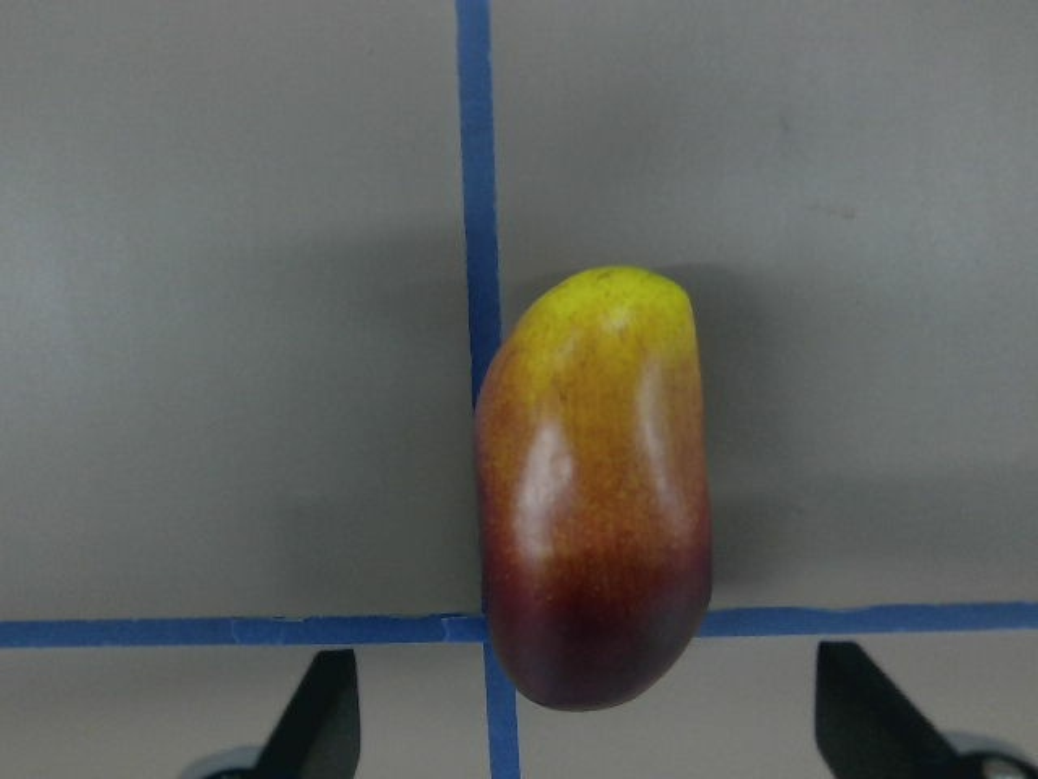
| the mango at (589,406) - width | 5.8 centimeters. |
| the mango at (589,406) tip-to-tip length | 11.2 centimeters. |
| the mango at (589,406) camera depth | 18.0 centimeters. |
